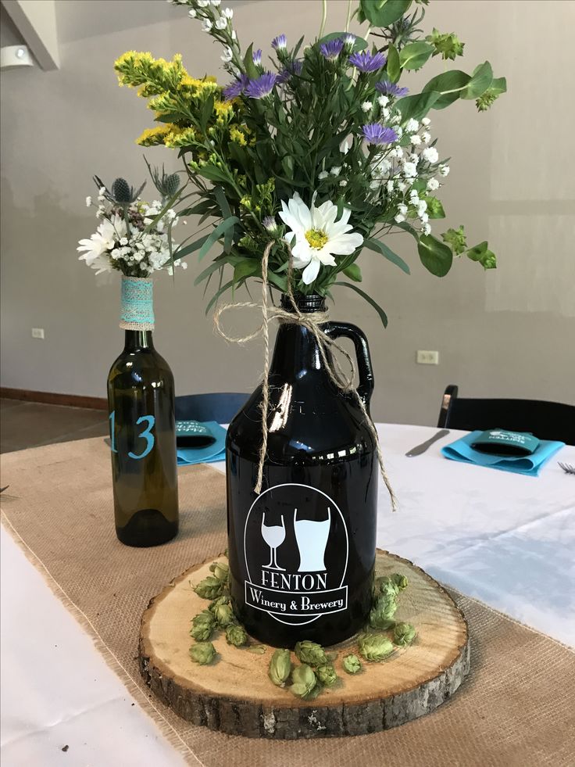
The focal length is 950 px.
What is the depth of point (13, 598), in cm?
98.5
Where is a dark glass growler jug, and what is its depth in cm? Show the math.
Pixel: (304, 496)
Edge pixels: (291, 646), (313, 295)
Size in pixels = sqrt((313 - 291)**2 + (646 - 295)**2) = 352 px
Actual size ~ 29.5 cm
Distance from the camera = focal length * actual size / size in pixels = 950 * 29.5 / 352 = 79.6 cm
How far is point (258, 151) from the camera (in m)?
0.781
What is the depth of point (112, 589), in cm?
97.0
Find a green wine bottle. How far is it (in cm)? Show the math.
Pixel: (143, 427)
Edge pixels: (136, 279), (148, 544)
Size in pixels = sqrt((148 - 136)**2 + (544 - 279)**2) = 265 px
Actual size ~ 29.2 cm
Distance from the camera = focal length * actual size / size in pixels = 950 * 29.2 / 265 = 104.7 cm
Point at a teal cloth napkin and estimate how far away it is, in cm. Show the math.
Pixel: (499, 460)
Edge pixels: (441, 451), (548, 459)
Size in pixels = sqrt((548 - 441)**2 + (459 - 451)**2) = 107 px
Actual size ~ 14.9 cm
Distance from the camera = focal length * actual size / size in pixels = 950 * 14.9 / 107 = 132.3 cm
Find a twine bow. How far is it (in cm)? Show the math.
Pixel: (322, 344)
Edge pixels: (263, 252), (394, 510)
Size in pixels = sqrt((394 - 263)**2 + (510 - 252)**2) = 289 px
Actual size ~ 24.2 cm
Distance from the camera = focal length * actual size / size in pixels = 950 * 24.2 / 289 = 79.6 cm
